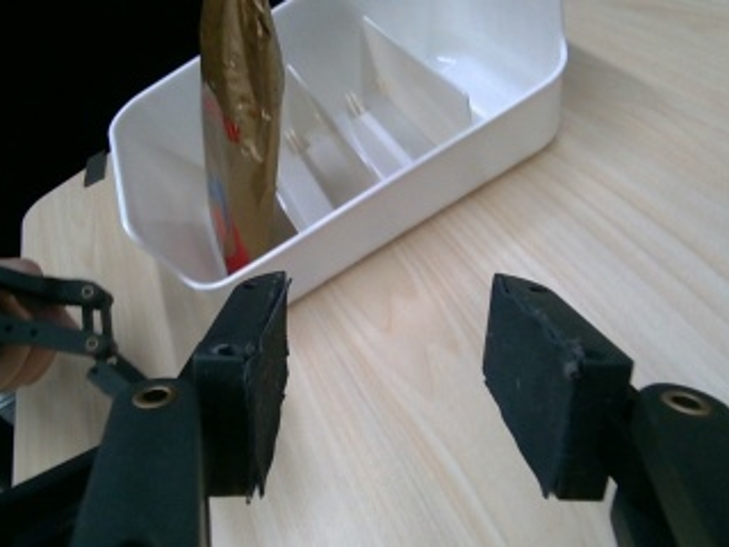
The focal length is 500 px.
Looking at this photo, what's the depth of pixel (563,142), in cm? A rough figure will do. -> About 29 centimetres.
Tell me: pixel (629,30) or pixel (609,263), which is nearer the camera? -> Looks like pixel (609,263).
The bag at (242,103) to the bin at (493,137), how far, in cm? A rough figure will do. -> Approximately 12 centimetres.
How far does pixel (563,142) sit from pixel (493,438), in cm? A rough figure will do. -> About 17 centimetres, straight-line.
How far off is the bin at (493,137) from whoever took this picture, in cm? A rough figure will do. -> 25 centimetres.
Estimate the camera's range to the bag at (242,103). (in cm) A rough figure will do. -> Roughly 22 centimetres.
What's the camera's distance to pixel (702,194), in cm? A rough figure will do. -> Roughly 24 centimetres from the viewpoint.
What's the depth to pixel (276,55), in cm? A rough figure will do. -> 20 centimetres, roughly.
